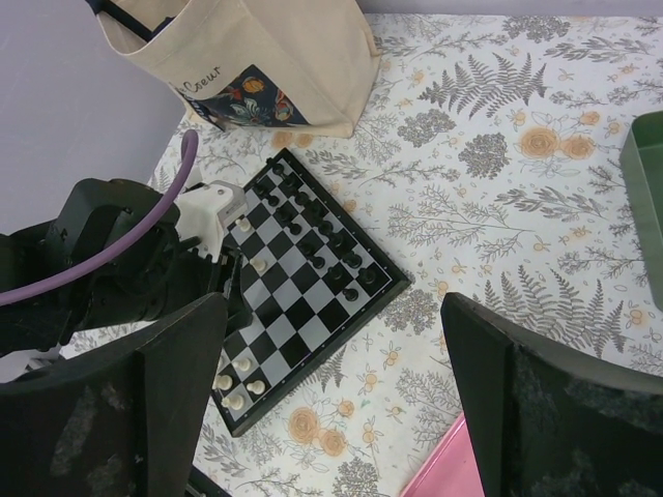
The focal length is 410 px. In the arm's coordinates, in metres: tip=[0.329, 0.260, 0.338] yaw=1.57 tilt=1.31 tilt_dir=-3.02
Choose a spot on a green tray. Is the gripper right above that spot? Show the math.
Green tray: pixel (647, 207)
Where the gripper would land: (462, 384)
Offset right in the picture: about 0.188 m
Offset up in the picture: about 0.137 m
Picture right, in the arm's axes = (cos(yaw), sin(yaw)) = (cos(1.57), sin(1.57)) = (0.001, 1.000)
Picture up, in the arm's axes = (-sin(yaw), cos(yaw)) = (-1.000, 0.001)
Move = offset right * picture right + offset up * picture up = 0.188 * (0.001, 1.000) + 0.137 * (-1.000, 0.001) = (-0.137, 0.188) m
Target = tip + move = (0.329, 0.260) + (-0.137, 0.188) = (0.192, 0.448) m
Distance to move = sqrt((-0.137)^2 + 0.188^2) = 0.233 m
Lined up (within 0.02 m)? 0.233 >= 0.02, so no
